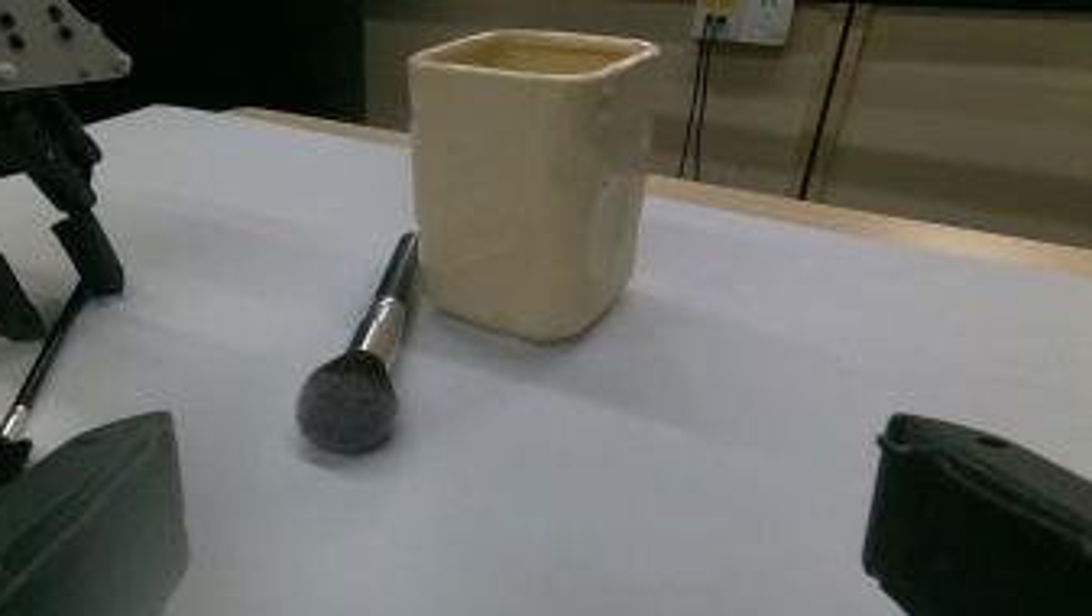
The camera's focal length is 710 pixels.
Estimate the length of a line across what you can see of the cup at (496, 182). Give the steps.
True size: about 9.4 cm
Opposite edges: (416, 178), (643, 190)
Apparent size = sqrt((643 - 416)^2 + (190 - 178)^2) = 227 px
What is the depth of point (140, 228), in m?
0.418
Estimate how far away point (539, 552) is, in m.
0.208
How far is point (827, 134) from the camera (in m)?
1.335
